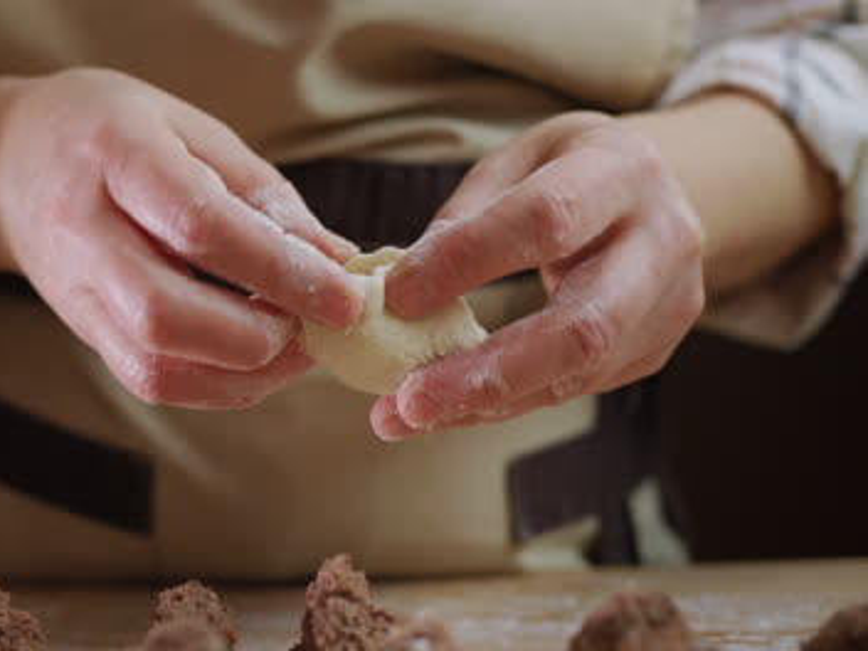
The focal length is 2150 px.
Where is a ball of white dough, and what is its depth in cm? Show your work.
Position in the image: (388, 334)
Endpoints: (307, 346), (477, 321)
Size in pixels = √((477 − 307)² + (346 − 321)²) = 172 px
Real size ≈ 6.0 cm
Depth = focal length × real size ÷ size in pixels = 2150 × 6.0 ÷ 172 = 75.0 cm
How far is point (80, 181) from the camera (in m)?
0.734
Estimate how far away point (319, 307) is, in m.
0.712
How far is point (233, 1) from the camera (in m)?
0.874
